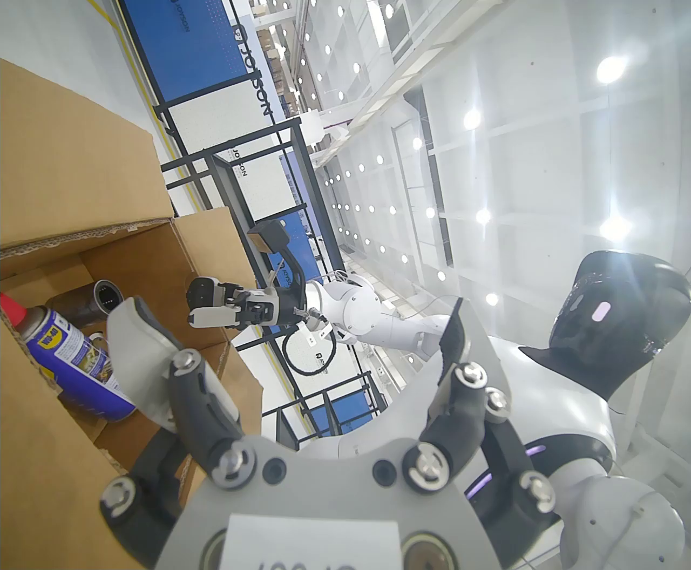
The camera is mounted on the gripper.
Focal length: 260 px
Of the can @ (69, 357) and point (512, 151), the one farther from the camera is point (512, 151).
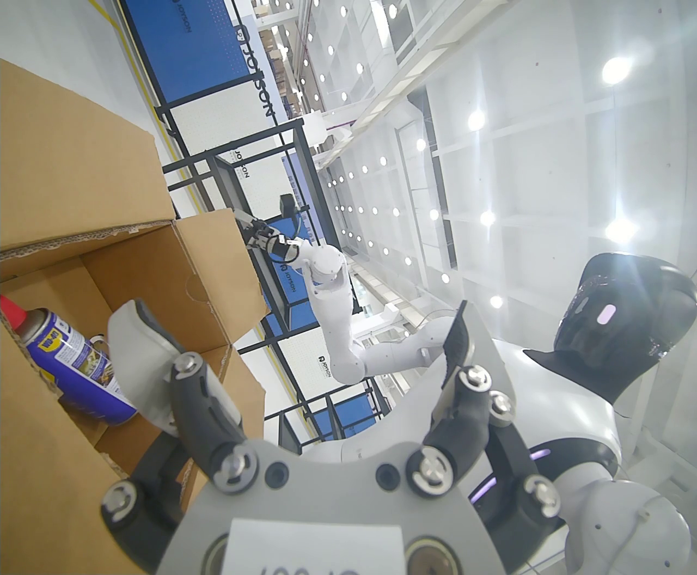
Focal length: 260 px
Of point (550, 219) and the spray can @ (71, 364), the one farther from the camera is point (550, 219).
